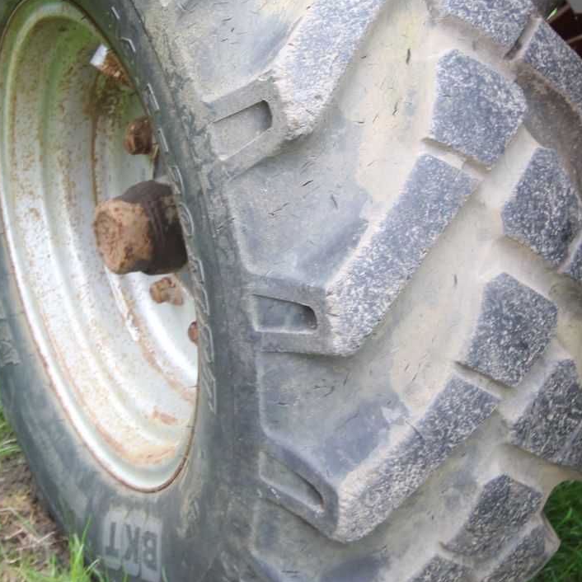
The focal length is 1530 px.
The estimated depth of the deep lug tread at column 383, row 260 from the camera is 126.8 centimetres.
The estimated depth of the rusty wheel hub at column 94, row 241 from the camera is 188.2 centimetres.
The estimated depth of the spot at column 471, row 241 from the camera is 131.0 centimetres.
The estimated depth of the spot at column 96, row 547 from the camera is 166.6 centimetres.
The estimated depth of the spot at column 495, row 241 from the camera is 131.8 centimetres.
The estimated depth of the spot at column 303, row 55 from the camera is 126.7 centimetres.
